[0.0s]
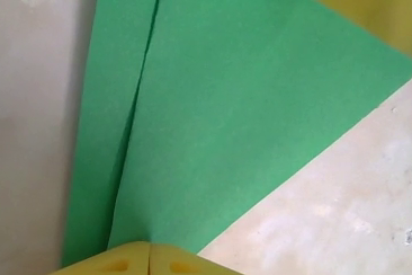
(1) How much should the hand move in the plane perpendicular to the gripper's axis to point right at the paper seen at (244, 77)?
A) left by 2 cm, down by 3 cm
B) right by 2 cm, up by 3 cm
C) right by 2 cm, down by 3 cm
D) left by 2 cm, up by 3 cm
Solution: B
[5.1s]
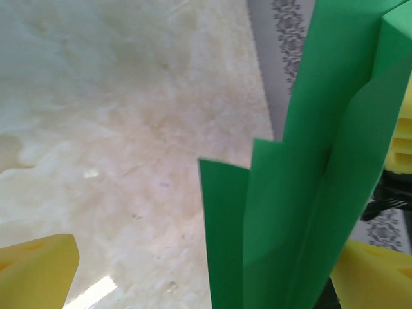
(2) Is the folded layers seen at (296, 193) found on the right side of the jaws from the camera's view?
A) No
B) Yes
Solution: B
